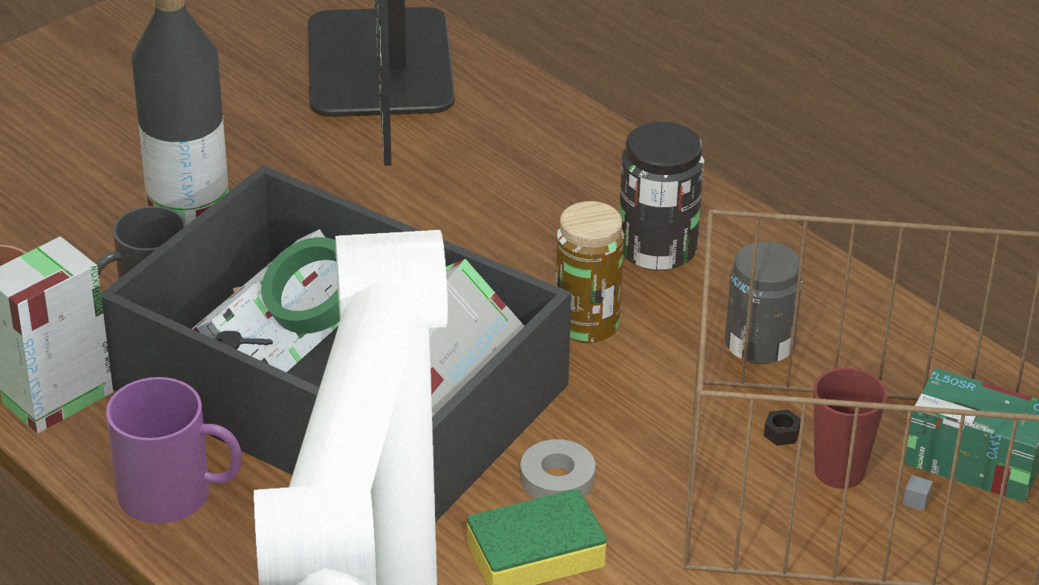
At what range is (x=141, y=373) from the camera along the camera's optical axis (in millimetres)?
2331

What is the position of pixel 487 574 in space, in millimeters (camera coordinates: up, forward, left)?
(-258, 2159, 29)

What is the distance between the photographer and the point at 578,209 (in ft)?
7.821

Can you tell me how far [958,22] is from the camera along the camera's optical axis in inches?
168.61

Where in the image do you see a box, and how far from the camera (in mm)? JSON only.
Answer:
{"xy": [977, 435], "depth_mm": 2241}

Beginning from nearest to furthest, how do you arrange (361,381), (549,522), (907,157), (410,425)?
(361,381) → (410,425) → (549,522) → (907,157)

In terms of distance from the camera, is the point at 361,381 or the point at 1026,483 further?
the point at 1026,483

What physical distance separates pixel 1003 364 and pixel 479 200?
604 mm

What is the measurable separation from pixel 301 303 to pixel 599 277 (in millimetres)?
301

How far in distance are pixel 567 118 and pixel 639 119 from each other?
1289 mm

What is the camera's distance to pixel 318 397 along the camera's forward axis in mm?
1704

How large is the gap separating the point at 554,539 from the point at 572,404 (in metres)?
0.230

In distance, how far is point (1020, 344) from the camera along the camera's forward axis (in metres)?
3.582

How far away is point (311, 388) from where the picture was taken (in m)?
2.197

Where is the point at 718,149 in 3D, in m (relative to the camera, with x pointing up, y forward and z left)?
(0.239, 3.965, -0.333)

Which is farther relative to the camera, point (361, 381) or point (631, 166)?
point (631, 166)

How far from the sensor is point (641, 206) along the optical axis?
248.1cm

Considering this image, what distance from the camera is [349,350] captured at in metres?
1.718
